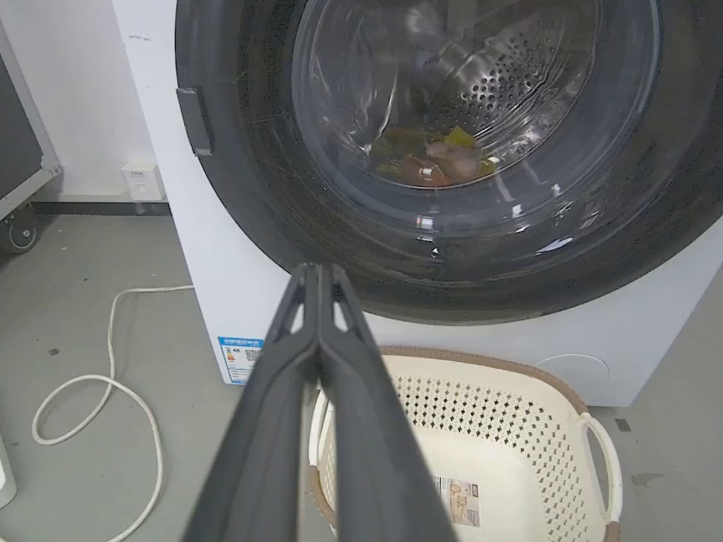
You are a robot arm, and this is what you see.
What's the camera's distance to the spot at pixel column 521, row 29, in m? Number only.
0.373

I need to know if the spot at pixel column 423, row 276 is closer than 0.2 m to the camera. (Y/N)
N

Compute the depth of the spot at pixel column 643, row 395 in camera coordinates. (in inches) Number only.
28.0

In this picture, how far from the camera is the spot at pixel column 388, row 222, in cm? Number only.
48.0

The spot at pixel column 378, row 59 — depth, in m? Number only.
0.398

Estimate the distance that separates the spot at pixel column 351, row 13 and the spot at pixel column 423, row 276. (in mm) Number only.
268

